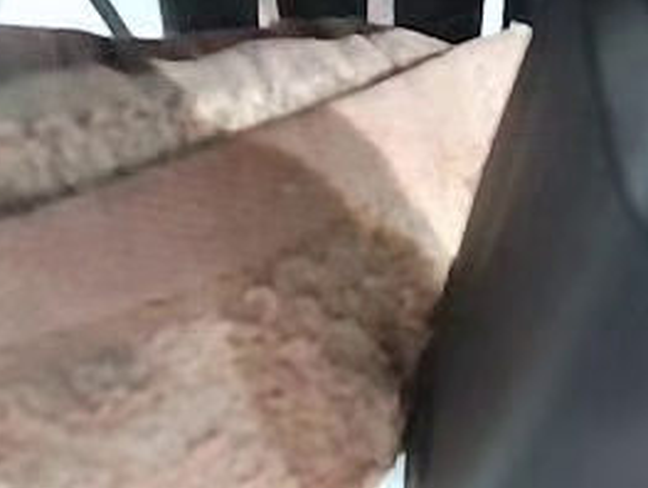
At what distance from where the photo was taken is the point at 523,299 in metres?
0.073

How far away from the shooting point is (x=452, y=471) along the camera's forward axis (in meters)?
0.088

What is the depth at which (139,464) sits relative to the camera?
0.295 ft

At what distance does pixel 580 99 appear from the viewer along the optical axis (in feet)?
0.204

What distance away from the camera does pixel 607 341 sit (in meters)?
0.066

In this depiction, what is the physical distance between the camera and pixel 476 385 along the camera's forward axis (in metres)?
0.083

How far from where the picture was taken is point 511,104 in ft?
0.250

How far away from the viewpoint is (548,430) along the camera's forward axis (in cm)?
7.6
